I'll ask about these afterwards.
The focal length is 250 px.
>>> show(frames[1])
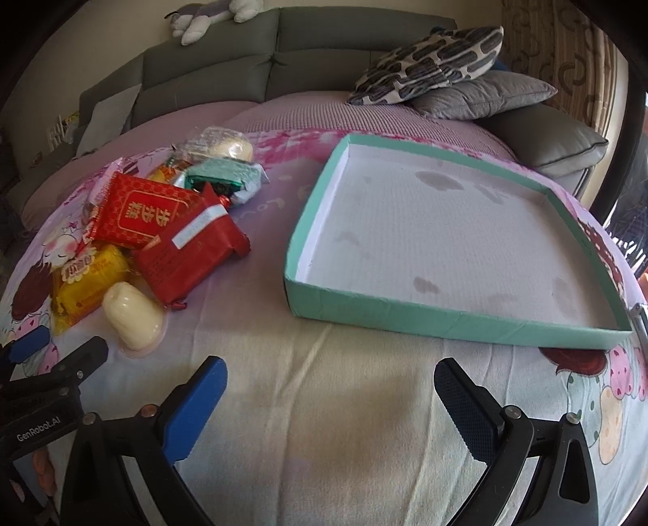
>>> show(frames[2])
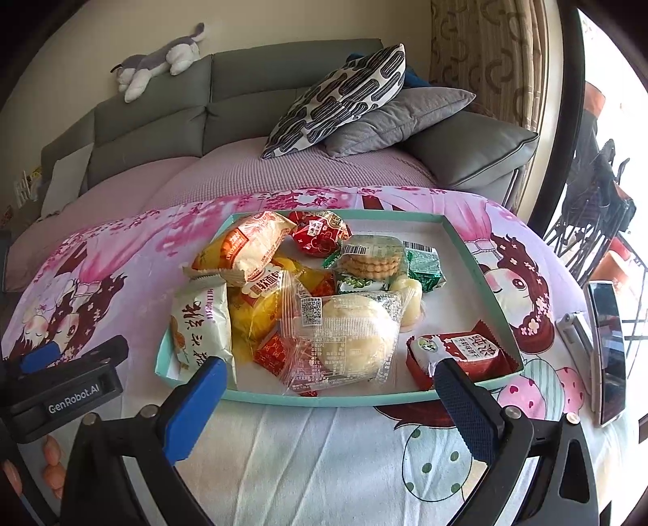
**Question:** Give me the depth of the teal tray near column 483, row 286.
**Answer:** approx. 219 millimetres

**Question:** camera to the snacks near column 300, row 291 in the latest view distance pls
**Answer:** approx. 157 millimetres

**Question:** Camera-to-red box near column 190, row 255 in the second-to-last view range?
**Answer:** approx. 133 millimetres

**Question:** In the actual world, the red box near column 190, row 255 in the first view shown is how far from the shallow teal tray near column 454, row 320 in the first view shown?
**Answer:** approx. 150 millimetres

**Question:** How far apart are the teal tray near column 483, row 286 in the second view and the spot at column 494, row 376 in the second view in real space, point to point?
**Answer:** approx. 102 millimetres

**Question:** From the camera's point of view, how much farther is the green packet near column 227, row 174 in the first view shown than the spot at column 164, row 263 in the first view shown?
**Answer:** approx. 42 millimetres

